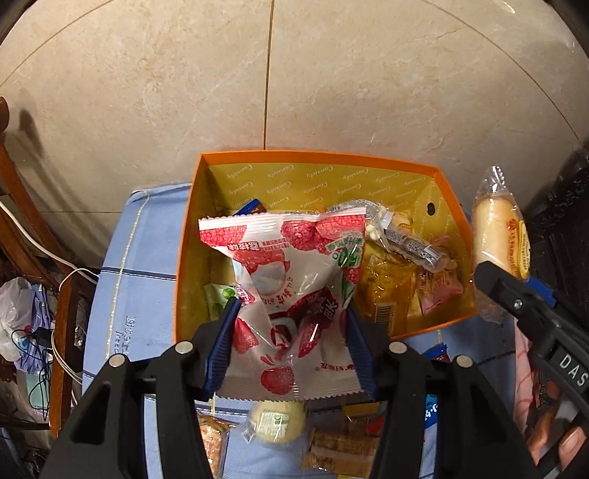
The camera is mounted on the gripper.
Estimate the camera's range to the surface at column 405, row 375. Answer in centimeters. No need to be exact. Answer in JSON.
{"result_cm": 6}
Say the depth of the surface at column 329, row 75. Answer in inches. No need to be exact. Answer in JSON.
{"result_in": 8}
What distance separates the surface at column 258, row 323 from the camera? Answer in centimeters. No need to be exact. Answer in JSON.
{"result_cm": 10}
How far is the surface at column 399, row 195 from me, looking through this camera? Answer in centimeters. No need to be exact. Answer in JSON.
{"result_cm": 35}
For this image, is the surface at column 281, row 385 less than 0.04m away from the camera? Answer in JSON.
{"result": false}
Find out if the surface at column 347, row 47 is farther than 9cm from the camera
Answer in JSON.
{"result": true}
